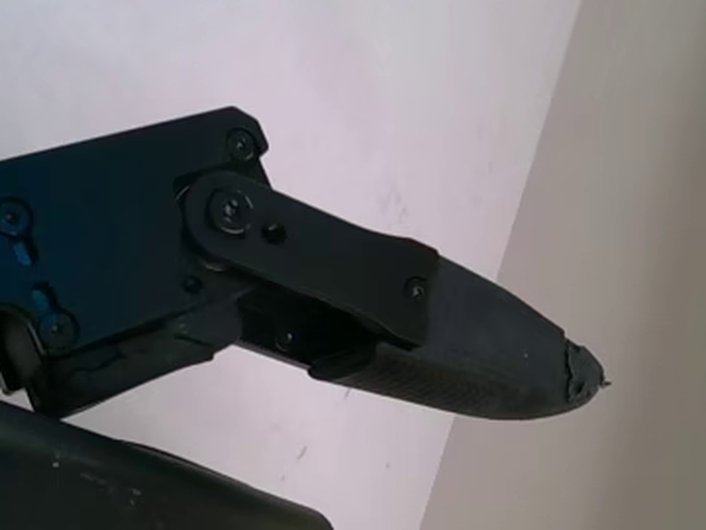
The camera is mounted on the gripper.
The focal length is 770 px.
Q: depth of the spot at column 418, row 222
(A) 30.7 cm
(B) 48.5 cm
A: B
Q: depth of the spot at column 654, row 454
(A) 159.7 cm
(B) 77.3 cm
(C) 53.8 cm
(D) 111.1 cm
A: C
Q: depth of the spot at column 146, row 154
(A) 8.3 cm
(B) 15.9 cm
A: A
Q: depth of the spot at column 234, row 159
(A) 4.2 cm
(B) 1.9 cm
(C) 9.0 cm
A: C
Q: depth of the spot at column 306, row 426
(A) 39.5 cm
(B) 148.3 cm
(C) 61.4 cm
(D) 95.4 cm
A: A
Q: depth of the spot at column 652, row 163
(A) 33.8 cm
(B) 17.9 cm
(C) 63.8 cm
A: C
